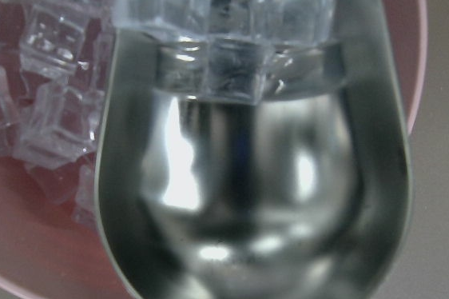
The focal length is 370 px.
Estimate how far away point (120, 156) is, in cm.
13.2
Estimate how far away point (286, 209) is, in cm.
14.2
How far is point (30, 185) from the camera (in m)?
0.171
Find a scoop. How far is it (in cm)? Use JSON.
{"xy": [253, 221], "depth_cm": 14.1}
